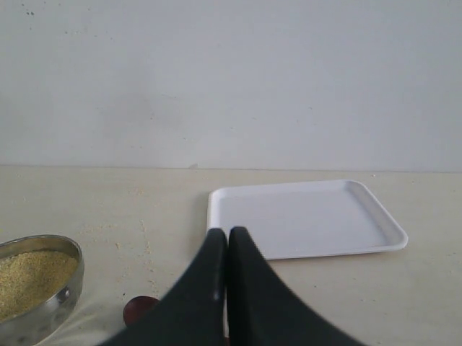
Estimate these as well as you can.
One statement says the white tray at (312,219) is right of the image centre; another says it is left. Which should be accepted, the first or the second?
The first.
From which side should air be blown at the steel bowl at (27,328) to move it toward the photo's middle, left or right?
Left.
